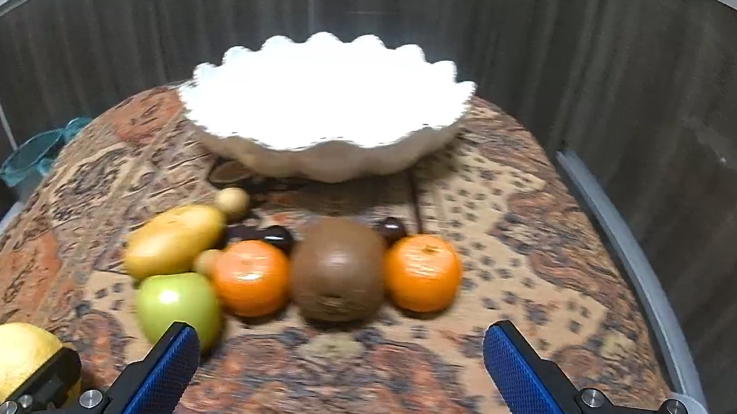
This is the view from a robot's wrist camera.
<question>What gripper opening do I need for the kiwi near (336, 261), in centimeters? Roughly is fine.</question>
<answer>5 cm</answer>
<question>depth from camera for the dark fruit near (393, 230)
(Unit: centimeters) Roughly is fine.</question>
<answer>23 cm</answer>
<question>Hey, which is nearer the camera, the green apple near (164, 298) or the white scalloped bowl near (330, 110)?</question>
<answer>the green apple</answer>
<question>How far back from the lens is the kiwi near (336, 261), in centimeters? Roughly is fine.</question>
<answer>18 cm</answer>
